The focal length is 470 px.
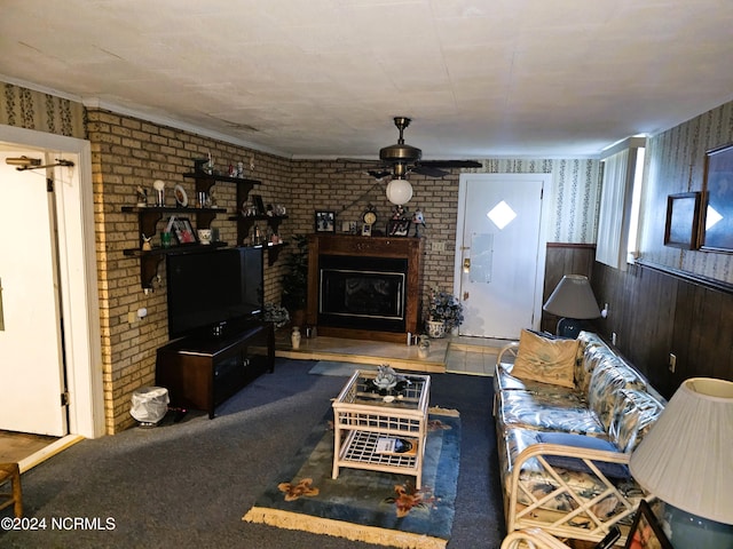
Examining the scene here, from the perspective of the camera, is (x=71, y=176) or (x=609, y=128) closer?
(x=71, y=176)

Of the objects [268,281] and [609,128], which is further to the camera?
[268,281]

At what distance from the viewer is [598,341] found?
3709 mm

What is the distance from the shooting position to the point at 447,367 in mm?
5156

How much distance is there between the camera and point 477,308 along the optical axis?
6098 mm

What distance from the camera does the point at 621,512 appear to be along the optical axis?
2209 mm

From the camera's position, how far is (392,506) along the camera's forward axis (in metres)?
2.71

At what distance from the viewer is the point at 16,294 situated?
341 cm

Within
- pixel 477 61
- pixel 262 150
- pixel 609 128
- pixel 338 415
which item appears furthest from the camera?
pixel 262 150

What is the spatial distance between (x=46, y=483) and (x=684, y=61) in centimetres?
412

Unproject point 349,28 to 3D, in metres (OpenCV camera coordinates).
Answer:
(-0.06, -0.95, 1.82)

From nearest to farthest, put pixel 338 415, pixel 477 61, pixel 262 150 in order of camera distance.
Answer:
pixel 477 61
pixel 338 415
pixel 262 150

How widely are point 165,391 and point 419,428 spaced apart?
207 cm

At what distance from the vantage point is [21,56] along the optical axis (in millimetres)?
2281

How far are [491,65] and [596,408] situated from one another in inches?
90.3

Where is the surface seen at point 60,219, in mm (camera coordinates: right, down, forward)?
(-2102, -381, 3254)

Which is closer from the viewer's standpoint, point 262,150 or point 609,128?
point 609,128

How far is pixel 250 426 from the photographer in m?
3.72

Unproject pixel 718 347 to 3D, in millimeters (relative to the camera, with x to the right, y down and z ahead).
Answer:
(2031, 419, 2734)

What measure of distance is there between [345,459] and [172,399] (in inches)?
66.8

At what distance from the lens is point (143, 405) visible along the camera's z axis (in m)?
3.55

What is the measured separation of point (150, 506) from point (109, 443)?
93 cm

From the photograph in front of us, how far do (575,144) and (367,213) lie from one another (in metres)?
2.57
